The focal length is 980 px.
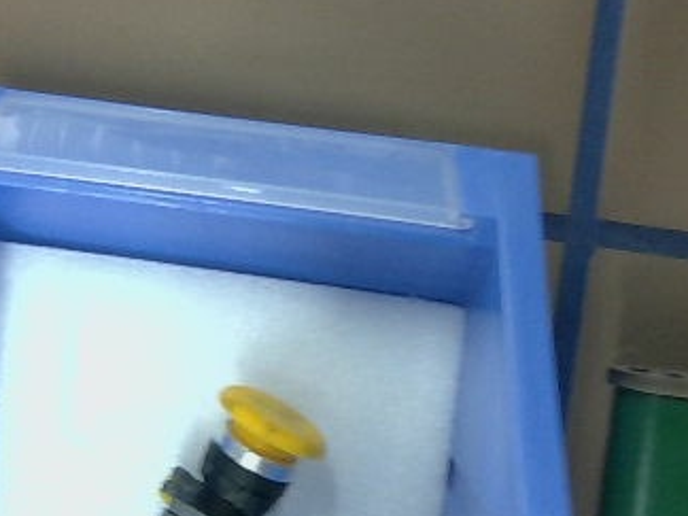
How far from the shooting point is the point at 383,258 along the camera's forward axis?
31.6 cm

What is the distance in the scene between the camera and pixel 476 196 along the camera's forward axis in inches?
11.94

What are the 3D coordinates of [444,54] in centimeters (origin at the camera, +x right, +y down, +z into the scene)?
(3.6, -7.3, 36.2)

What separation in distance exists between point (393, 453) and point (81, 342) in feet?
0.374

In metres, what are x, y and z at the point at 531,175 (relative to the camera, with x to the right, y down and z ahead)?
(0.058, -0.025, 0.311)

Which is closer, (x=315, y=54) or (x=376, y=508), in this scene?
(x=376, y=508)

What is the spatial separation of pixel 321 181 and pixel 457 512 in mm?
113

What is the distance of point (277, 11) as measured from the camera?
1.187 ft

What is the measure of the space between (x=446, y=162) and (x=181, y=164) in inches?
3.25

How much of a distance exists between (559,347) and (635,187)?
0.063 metres

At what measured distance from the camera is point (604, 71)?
0.363 meters

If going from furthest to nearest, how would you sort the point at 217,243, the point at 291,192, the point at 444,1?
1. the point at 444,1
2. the point at 217,243
3. the point at 291,192

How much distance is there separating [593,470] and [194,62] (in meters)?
0.208

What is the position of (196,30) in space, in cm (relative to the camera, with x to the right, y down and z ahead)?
(-5.4, -8.3, 36.2)

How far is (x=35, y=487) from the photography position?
33.5 cm

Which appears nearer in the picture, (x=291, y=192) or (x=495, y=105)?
(x=291, y=192)

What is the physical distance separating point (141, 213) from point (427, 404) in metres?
0.116

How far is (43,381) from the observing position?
0.335 m

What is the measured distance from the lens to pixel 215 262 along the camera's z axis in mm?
332

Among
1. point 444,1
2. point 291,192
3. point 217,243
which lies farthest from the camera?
point 444,1

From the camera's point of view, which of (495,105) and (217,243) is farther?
(495,105)

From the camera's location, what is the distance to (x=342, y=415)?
13.21 inches

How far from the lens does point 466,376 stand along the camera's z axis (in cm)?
32.2
